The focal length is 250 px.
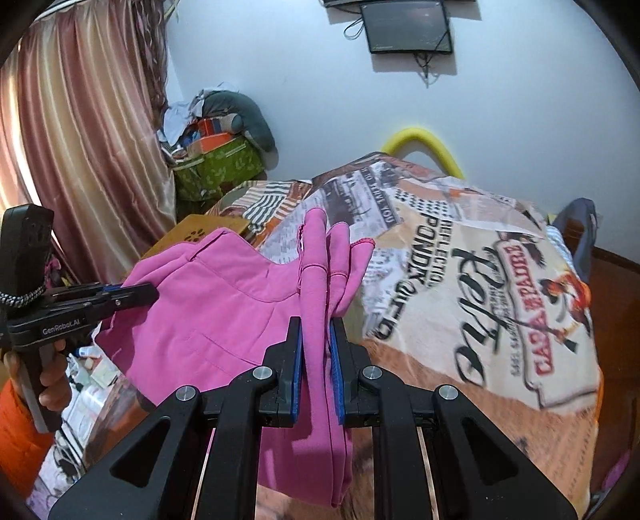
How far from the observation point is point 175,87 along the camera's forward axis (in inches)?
56.27

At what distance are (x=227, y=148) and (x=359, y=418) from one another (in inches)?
61.66

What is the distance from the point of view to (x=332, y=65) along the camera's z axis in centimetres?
99.8

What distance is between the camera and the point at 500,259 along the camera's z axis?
0.35 meters

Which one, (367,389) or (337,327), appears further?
(337,327)

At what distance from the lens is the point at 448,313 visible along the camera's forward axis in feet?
0.95

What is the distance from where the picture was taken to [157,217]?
1.40 m

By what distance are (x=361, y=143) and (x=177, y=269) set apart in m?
1.32

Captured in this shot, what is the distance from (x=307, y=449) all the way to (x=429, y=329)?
24.7cm

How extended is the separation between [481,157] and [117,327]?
145.5cm

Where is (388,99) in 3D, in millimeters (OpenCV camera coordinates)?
(388, -850, 1019)

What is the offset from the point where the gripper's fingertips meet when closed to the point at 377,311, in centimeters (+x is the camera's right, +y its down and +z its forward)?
(9.1, 2.9, 20.9)

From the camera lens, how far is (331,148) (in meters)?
1.36

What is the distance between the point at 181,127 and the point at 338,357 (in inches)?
74.13

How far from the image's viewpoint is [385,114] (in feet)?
3.55

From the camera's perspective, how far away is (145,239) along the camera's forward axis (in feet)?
4.58

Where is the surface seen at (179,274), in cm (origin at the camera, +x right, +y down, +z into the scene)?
(-11.7, 0.8, 19.6)

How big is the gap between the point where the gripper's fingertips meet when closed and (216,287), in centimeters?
10.7

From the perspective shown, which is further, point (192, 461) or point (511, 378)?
point (511, 378)

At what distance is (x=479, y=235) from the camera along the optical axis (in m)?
0.41

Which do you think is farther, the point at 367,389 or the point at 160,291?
the point at 160,291

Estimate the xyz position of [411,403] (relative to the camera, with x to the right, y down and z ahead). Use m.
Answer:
(0.031, 0.043, 0.065)

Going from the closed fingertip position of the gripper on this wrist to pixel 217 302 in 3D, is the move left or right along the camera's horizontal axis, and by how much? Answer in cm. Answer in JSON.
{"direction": "left", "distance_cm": 7.7}

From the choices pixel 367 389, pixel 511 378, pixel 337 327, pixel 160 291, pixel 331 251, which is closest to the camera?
pixel 367 389

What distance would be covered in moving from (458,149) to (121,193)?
199.7 centimetres

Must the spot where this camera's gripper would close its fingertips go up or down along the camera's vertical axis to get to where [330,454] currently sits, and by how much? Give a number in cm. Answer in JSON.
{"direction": "down", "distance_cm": 3.9}

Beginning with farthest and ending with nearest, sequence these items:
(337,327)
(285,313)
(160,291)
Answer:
(160,291), (285,313), (337,327)
